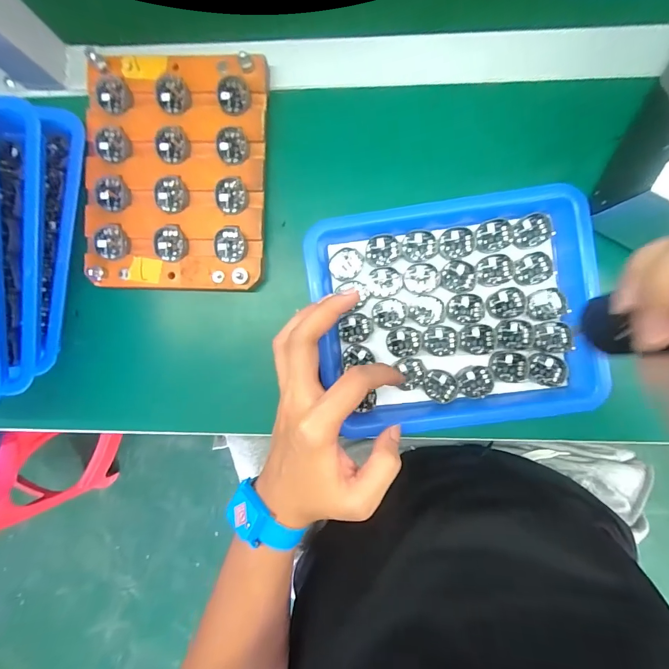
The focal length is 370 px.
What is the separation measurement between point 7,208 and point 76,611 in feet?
4.81

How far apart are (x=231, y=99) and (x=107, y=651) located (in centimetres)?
161.3

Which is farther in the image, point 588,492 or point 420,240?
point 588,492

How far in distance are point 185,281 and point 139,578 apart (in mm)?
1244

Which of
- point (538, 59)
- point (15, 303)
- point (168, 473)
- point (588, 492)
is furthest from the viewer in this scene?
point (168, 473)

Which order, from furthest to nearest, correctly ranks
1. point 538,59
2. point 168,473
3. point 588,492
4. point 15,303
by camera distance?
point 168,473 > point 588,492 > point 538,59 > point 15,303

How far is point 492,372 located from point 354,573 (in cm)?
19.5

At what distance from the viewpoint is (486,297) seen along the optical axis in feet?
0.97

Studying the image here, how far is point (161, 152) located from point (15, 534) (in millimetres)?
1501

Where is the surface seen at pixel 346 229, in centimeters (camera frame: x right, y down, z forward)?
(1.0, -8.4, 29.9)

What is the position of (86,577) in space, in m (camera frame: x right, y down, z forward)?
(-0.762, 0.746, 1.139)

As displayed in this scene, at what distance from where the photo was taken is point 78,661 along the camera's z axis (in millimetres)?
1175

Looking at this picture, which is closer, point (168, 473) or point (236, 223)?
point (236, 223)

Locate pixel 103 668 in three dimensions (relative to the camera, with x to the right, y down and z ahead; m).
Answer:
(-0.730, 1.057, 1.174)

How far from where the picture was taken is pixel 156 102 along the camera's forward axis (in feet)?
0.99

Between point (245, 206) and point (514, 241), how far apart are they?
218mm

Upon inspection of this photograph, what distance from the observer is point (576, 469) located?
0.39m

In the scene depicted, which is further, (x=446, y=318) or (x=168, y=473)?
(x=168, y=473)

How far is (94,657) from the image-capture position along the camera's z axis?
117.1cm

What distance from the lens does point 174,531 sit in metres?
1.16

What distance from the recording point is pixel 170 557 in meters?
1.16

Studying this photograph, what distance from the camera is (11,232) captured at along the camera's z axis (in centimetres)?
27.8

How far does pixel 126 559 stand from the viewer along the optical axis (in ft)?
3.80
